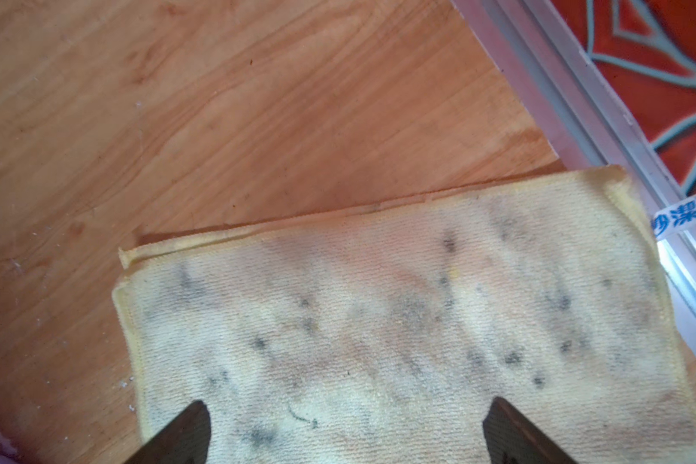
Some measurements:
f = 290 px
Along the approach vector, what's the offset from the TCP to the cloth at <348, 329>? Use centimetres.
Approximately 6.9cm.

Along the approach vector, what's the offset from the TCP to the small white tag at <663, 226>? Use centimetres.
Approximately 8.0cm.

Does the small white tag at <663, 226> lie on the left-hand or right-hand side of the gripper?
Right!

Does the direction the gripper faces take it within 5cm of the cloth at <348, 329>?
yes

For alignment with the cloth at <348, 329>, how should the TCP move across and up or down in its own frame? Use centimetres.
0.3cm to the left; 2.4cm down.

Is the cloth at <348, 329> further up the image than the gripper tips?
Yes.

